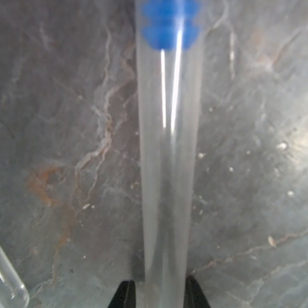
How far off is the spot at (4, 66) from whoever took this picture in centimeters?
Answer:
7.3 centimeters.
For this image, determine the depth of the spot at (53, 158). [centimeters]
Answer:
8.3 centimeters.
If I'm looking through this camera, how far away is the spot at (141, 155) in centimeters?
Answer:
7.5 centimeters.
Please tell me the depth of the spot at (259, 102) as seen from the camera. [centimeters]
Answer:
6.3 centimeters.
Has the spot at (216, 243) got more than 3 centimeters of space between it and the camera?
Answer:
Yep.
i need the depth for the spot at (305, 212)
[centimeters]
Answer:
7.2 centimeters.
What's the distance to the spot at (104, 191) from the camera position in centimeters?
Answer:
8.4 centimeters.
